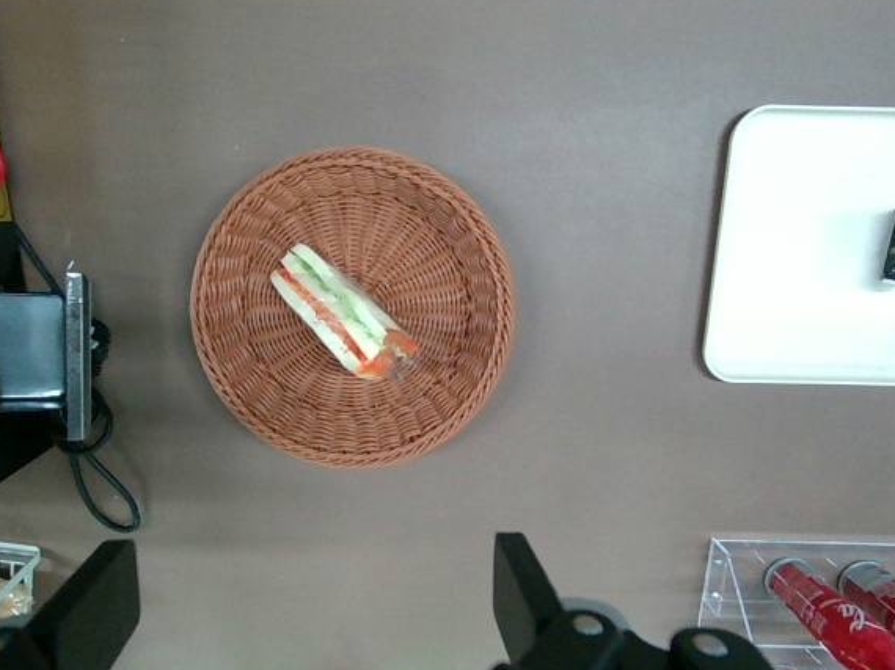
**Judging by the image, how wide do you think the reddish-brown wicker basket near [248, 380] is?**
About 292 mm, judging by the image.

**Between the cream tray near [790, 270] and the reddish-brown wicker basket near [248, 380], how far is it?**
I get 538 mm.

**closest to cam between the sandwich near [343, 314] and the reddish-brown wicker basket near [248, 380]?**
The nearer one is the sandwich.

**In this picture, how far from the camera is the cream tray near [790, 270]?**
592 mm.

